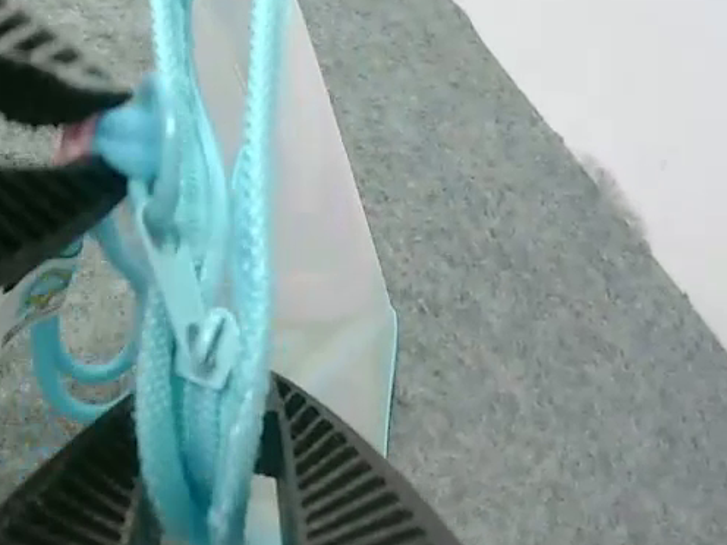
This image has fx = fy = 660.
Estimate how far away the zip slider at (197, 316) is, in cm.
10.5
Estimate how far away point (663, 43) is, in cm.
37.8
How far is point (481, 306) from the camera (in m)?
0.338
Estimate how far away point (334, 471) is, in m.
0.100
